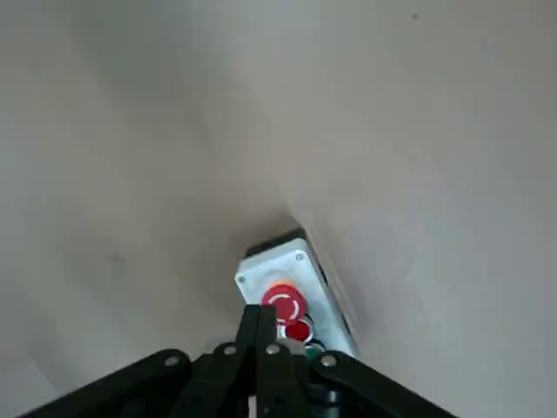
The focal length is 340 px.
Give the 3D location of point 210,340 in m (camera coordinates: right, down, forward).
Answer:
(-0.085, 0.154, 0.410)

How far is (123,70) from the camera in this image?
1.087 ft

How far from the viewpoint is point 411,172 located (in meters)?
0.342

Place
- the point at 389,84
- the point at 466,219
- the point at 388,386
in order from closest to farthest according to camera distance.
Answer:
1. the point at 388,386
2. the point at 389,84
3. the point at 466,219

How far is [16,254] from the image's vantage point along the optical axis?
0.393 metres

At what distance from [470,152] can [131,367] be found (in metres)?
0.346

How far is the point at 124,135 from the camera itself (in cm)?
34.9

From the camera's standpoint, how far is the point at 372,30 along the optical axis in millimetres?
309

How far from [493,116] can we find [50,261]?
50.4 cm

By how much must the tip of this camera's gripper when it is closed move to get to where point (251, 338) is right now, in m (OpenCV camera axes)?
(-0.002, -0.005, -0.032)

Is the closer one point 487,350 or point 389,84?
point 389,84

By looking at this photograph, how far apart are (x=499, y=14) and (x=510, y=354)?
1.191 ft

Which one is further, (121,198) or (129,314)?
(129,314)

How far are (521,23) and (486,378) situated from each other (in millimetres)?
383

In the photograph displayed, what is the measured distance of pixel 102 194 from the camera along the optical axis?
36.8 cm

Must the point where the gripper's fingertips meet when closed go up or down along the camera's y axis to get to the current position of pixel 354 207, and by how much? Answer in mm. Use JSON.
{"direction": "up", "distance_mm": 57}

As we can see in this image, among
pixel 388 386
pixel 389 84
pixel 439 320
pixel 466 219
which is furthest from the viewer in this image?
pixel 439 320

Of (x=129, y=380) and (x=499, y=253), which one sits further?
(x=499, y=253)

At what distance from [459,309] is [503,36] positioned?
280 mm

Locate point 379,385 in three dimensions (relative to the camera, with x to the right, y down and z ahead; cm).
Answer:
(2.7, 4.7, 9.1)

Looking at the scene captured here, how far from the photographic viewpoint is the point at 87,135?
0.351 meters

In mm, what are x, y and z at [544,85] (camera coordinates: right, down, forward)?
(246, -119, 312)

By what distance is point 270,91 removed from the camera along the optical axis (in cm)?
32.9

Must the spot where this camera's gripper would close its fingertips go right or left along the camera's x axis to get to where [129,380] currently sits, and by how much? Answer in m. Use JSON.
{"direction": "left", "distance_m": 0.033}

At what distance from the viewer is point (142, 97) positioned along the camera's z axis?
1.106 ft

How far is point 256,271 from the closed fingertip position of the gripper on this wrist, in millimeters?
154

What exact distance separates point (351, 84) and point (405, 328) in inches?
10.95
